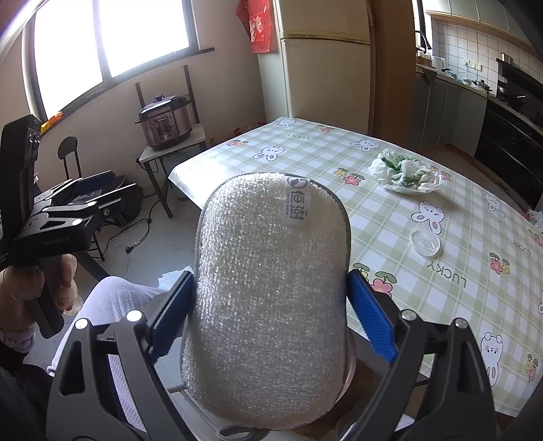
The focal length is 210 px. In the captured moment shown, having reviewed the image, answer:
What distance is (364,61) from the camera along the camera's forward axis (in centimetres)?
73.4

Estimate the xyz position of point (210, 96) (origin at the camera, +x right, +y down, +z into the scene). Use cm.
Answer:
(-40.8, -80.1, 117.7)

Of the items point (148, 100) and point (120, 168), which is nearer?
point (148, 100)

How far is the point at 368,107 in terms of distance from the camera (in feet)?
3.015

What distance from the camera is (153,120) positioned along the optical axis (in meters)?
0.819

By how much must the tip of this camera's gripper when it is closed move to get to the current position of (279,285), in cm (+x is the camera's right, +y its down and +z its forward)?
(0.3, -0.5, -3.6)

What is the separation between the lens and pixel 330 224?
0.365 feet

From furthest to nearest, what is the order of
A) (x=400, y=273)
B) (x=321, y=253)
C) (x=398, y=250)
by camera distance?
(x=398, y=250)
(x=400, y=273)
(x=321, y=253)

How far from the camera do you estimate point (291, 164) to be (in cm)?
54.6

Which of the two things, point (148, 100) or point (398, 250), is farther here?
point (148, 100)

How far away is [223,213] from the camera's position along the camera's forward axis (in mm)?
110

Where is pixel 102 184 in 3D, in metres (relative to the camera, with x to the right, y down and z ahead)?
(-0.204, -0.041, 0.188)

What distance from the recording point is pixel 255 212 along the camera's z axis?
4.31 inches

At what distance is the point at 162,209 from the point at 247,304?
140.5 centimetres

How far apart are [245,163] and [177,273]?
65.2 centimetres

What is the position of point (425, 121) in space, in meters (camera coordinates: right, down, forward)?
(1.203, -0.757, 1.180)

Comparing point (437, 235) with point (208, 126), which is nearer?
point (437, 235)

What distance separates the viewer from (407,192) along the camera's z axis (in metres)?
0.393

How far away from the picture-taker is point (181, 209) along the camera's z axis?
126.1cm

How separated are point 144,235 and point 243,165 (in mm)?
933

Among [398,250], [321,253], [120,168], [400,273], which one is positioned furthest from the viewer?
[120,168]

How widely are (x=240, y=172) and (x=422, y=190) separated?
1.495 feet

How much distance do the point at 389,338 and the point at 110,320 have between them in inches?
16.49

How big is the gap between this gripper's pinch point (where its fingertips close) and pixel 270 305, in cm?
4.1

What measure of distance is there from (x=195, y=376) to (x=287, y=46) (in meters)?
0.948

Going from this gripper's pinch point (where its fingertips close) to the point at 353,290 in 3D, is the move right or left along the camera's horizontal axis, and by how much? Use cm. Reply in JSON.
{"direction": "right", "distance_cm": 4.2}

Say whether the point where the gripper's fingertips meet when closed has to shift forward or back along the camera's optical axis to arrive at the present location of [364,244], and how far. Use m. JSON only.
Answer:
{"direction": "forward", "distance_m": 0.201}
